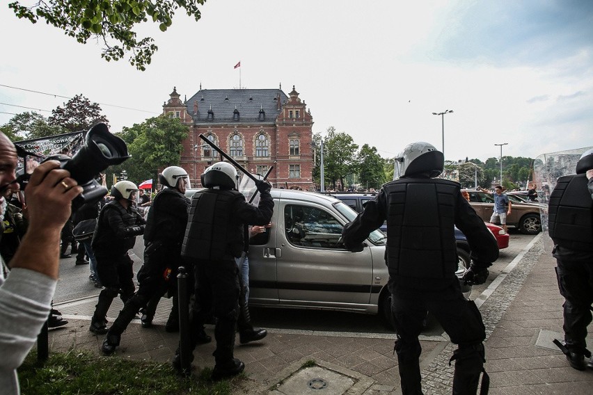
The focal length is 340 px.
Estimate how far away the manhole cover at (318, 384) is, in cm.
316.4
